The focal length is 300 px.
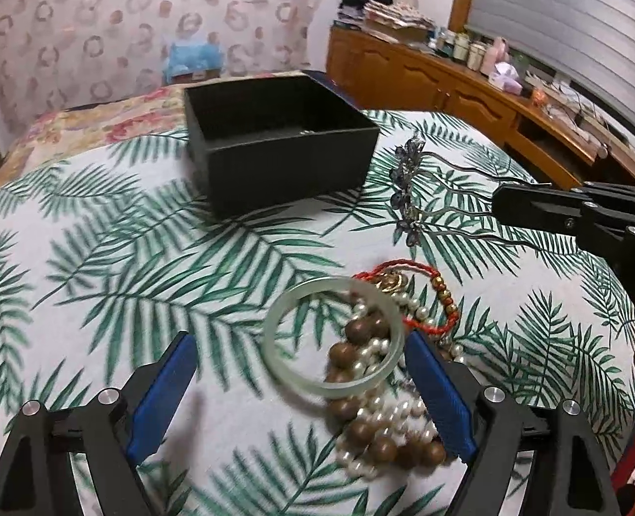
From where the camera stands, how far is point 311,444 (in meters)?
0.12

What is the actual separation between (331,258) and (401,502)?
15.1 cm

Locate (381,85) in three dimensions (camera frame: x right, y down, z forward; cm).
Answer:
(39.4, -102.6, 158.1)

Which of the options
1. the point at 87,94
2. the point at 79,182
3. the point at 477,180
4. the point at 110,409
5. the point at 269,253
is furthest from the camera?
the point at 87,94

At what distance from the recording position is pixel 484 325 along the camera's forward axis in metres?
0.18

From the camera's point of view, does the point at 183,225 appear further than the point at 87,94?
No

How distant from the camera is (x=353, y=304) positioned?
175 mm

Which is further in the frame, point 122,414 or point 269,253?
point 269,253

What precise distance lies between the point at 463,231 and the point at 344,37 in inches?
82.22

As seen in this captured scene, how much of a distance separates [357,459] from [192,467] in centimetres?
7.6

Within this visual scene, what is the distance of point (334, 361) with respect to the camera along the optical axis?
14.0 centimetres

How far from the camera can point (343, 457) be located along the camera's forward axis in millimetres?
117

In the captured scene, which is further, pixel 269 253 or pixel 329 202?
pixel 329 202

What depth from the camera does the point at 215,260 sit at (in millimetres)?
182

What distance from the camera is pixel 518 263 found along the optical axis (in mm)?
221

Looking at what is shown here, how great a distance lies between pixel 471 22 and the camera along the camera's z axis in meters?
1.27

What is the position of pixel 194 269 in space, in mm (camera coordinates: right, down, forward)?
(-75, 7, 175)

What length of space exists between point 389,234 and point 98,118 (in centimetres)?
126.7

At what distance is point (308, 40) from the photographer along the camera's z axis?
1777 mm

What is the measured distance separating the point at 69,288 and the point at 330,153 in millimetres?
202

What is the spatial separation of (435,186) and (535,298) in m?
0.14

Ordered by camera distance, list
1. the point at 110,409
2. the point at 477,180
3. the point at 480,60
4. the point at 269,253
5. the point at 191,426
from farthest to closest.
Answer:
the point at 480,60
the point at 477,180
the point at 269,253
the point at 191,426
the point at 110,409

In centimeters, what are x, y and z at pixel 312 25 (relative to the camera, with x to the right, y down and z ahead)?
(-1.4, -165.2, 169.9)
